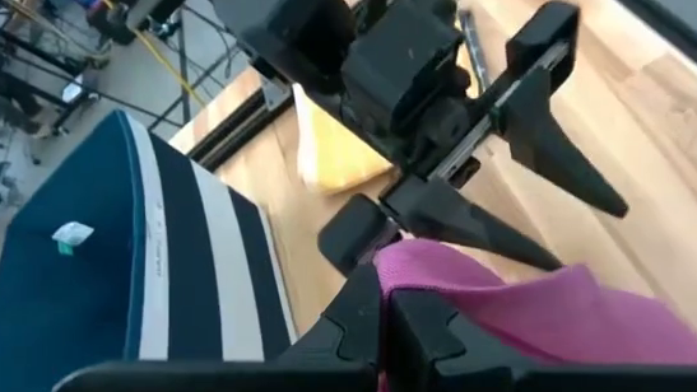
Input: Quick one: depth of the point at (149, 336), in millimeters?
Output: approximately 299 millimeters
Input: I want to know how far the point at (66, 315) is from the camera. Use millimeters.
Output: approximately 532 millimeters
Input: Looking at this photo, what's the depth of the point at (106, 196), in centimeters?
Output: approximately 53.5 centimeters
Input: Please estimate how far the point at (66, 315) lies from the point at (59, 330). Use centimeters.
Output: approximately 2.3 centimeters
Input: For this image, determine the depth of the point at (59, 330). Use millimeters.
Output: approximately 514 millimeters
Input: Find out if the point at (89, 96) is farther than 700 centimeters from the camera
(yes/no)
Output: no
